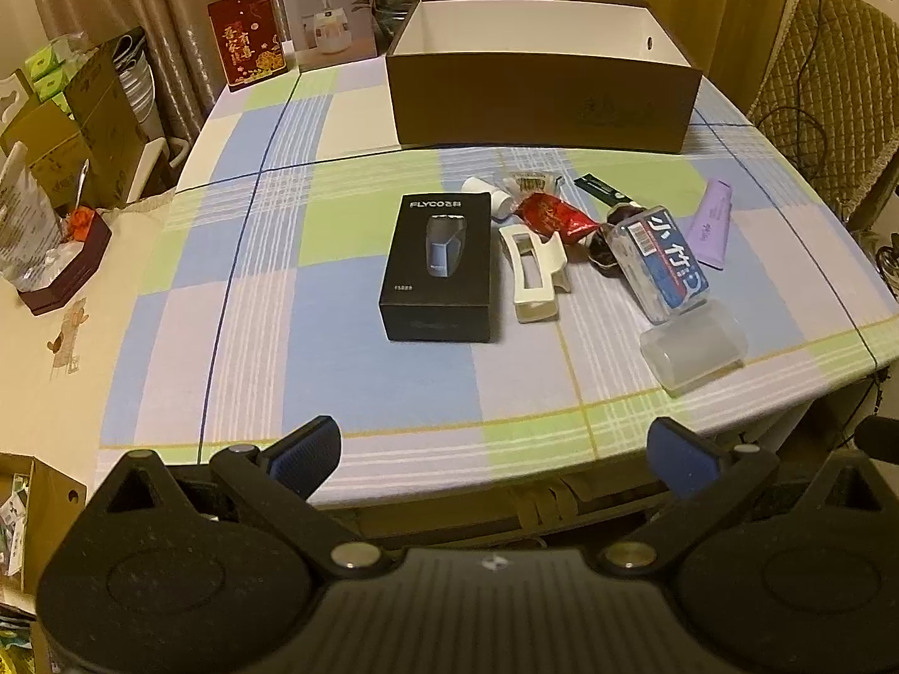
Which would hide a smaller part of the camera image when carried close to the lens, the brown cardboard box @ 480,67 or the black shaver box @ 435,291?
the black shaver box
Suppose a gap were cut just big enough for the black shaver box @ 435,291 to drop through. Could the brown cardboard box @ 480,67 be dropped through it?
no
If the purple tube were pushed sideways toward the image's middle, would it go left or right?
left
Would cropping away the right half of this picture keep the purple tube in view?
no
